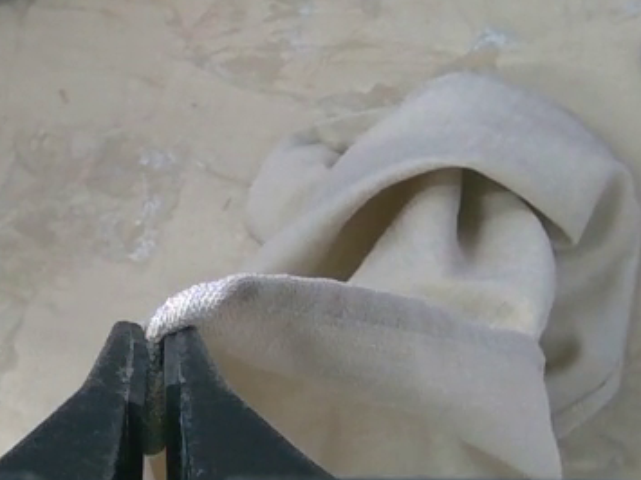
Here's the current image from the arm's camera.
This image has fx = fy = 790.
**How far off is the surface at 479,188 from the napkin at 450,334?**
about 16.5cm

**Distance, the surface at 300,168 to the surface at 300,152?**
about 1.3cm

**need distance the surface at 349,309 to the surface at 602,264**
about 23.7cm

